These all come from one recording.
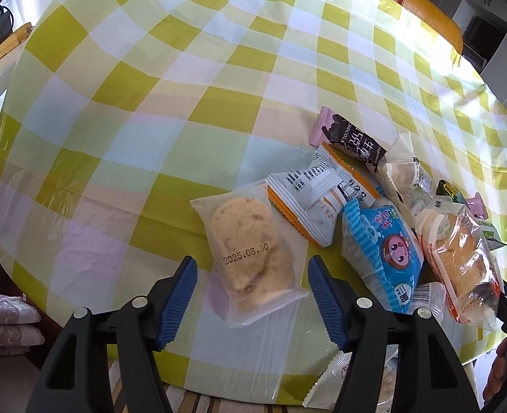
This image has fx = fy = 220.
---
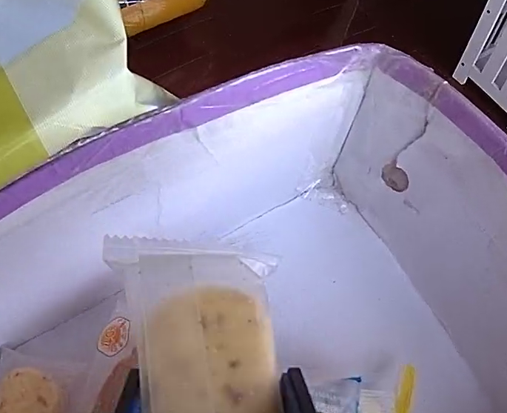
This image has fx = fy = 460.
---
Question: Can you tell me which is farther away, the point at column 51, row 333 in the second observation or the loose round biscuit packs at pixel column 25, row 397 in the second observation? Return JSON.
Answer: {"answer": "point at column 51, row 333 in the second observation"}

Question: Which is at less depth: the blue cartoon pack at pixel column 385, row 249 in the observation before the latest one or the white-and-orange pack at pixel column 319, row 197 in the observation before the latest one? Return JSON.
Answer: {"answer": "blue cartoon pack"}

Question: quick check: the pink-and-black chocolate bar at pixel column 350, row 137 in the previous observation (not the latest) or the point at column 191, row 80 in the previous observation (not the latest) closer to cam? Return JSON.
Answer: {"answer": "pink-and-black chocolate bar at pixel column 350, row 137 in the previous observation (not the latest)"}

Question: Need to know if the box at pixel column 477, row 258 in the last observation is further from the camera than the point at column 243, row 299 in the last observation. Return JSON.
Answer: {"answer": true}

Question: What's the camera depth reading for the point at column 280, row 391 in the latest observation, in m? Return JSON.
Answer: {"answer_m": 0.107}

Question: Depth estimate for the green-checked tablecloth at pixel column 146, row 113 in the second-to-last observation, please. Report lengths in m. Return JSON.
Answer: {"answer_m": 0.167}

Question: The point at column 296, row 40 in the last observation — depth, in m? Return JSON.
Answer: {"answer_m": 1.091}

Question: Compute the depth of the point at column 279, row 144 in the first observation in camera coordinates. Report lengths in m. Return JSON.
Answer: {"answer_m": 0.174}

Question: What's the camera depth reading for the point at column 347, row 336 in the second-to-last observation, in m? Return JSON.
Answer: {"answer_m": 0.060}

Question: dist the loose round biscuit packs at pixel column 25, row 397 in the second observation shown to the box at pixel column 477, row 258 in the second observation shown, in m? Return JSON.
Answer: {"answer_m": 0.244}

